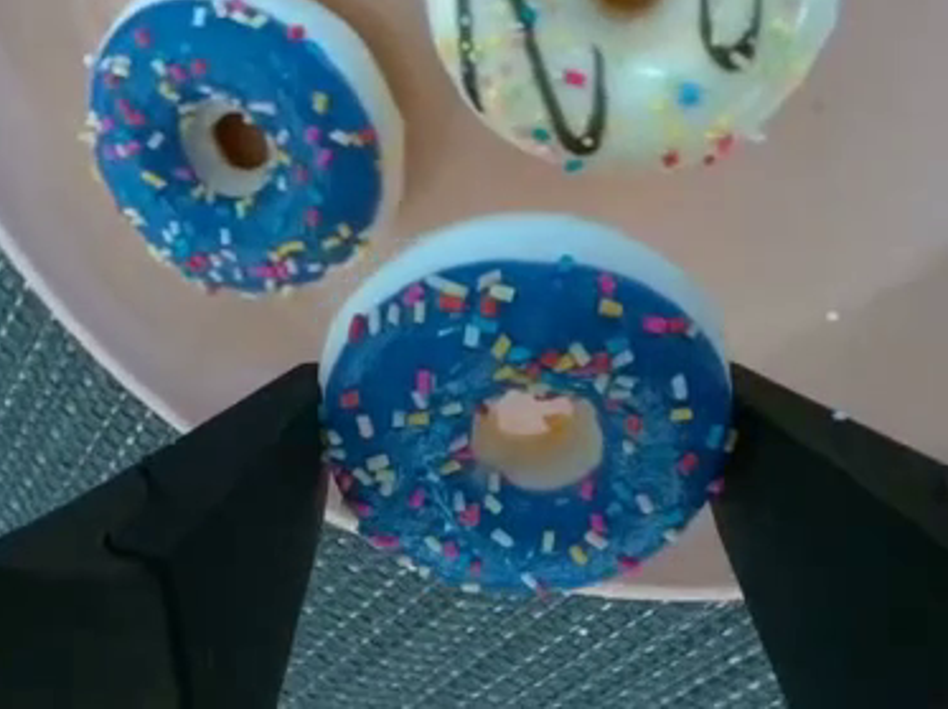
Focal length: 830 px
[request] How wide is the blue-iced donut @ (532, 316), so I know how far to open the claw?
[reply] around 44mm
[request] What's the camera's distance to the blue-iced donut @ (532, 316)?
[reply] around 84mm
